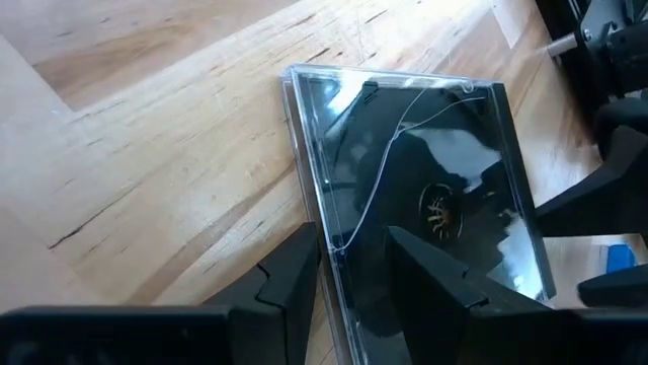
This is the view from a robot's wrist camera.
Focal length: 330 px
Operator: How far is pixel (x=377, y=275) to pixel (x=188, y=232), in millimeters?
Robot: 60 millimeters
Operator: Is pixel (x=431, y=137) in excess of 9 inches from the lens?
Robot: no
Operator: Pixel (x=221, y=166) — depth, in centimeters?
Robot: 9.4 centimeters
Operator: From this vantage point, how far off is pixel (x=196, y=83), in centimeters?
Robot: 9.2 centimeters
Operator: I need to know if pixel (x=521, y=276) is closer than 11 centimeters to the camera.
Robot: no
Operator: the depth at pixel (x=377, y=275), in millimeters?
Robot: 109 millimeters
